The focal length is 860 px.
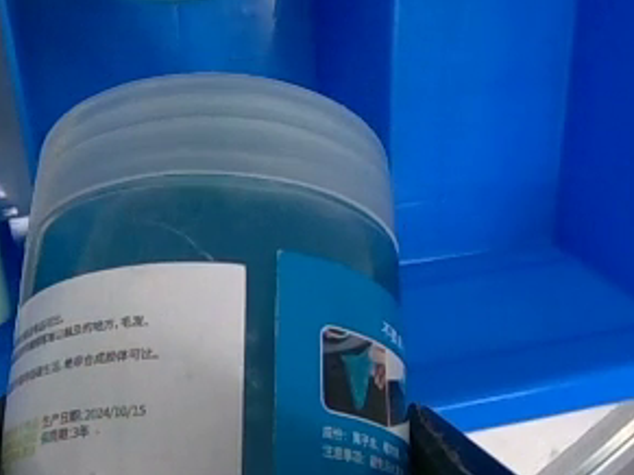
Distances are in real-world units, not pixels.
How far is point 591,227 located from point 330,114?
165mm

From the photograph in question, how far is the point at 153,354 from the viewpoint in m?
0.105

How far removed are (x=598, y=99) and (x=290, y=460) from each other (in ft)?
0.642

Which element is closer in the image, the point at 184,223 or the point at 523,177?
the point at 184,223

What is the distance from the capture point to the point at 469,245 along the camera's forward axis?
0.289m

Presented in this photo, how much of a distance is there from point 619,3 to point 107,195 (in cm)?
18.4

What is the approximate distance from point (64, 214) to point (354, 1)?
0.116 metres

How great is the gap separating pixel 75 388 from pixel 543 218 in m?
0.217

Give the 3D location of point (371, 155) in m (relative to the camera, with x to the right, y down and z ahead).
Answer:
(0.008, -0.013, 0.138)

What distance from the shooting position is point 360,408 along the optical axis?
0.113m

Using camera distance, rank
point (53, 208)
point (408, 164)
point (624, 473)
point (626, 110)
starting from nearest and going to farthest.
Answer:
point (53, 208) < point (626, 110) < point (408, 164) < point (624, 473)

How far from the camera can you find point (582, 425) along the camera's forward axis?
0.353 metres

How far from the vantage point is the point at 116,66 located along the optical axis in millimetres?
235

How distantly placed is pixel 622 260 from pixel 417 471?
162 millimetres

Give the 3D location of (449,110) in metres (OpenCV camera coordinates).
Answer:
(0.040, -0.039, 0.271)

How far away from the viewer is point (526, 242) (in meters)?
0.295

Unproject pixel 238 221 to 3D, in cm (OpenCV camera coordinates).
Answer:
(-1.1, -0.2, 11.5)

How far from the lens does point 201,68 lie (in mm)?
242

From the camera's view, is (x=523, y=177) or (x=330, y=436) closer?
(x=330, y=436)

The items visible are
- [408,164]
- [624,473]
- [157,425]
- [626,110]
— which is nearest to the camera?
[157,425]

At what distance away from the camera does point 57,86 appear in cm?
23.2

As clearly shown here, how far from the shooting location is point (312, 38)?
0.246 m
